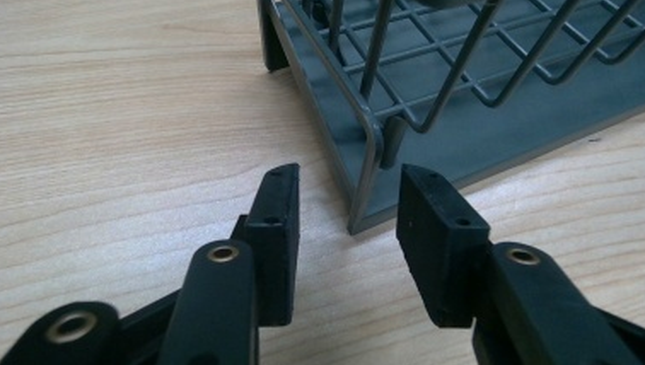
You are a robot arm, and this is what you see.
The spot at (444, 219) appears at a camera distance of 8 centimeters.
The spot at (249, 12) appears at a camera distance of 20 centimeters.
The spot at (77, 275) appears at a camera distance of 13 centimeters.
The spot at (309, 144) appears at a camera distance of 16 centimeters.
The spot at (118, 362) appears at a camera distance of 6 centimeters.
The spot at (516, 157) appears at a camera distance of 15 centimeters.
